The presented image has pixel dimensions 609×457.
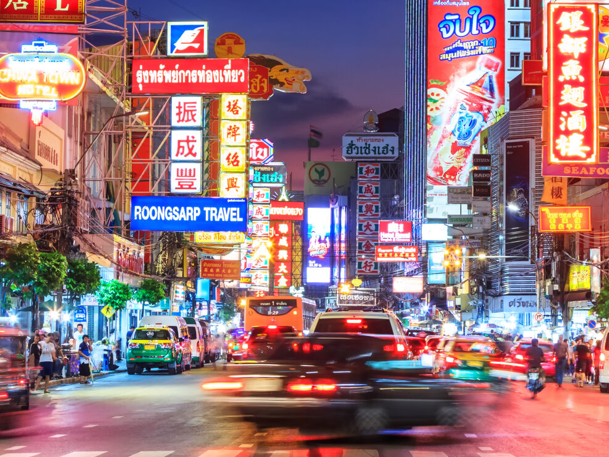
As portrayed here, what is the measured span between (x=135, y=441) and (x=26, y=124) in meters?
45.5

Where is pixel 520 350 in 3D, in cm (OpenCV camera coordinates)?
(701, 393, 5006)

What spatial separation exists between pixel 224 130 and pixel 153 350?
1964 centimetres

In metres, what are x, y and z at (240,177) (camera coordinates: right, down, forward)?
(-3.28, -2.66, 79.35)

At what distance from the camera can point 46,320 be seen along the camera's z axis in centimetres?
6885

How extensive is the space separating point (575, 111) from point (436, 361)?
2202 centimetres

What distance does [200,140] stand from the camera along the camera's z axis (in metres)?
74.3

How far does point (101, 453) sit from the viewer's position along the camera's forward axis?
21.7 metres

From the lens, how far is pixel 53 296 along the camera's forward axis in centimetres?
6107

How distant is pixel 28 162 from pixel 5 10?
2305 centimetres

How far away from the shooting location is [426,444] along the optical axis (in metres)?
23.8

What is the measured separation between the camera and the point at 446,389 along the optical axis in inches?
947

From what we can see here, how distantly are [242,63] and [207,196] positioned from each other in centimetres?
675

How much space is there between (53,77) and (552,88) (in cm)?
1572

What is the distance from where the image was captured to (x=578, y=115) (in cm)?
4705

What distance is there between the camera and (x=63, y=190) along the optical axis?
63.7 m

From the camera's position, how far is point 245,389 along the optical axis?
24411 mm

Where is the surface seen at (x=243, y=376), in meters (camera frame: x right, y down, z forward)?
(-0.96, 2.34, 24.70)
